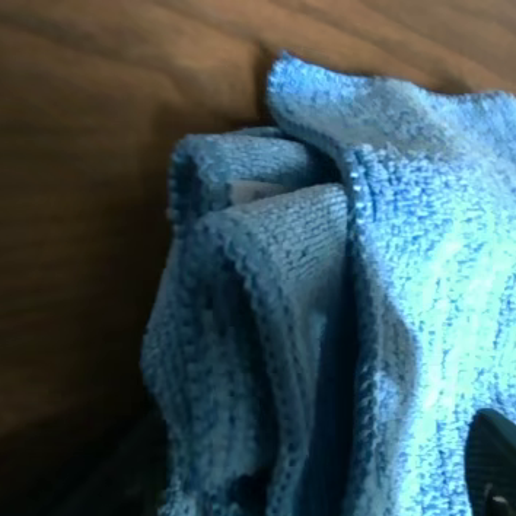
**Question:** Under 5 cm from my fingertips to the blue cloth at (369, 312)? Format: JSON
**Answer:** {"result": true}

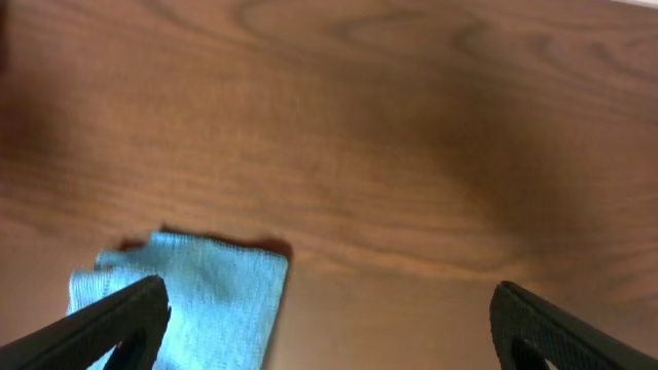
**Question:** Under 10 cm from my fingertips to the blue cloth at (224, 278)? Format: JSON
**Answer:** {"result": false}

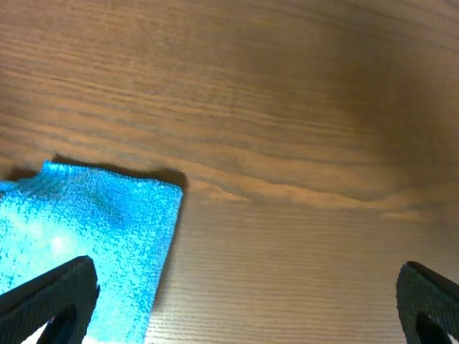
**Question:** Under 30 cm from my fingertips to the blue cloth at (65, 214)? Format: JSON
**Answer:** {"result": true}

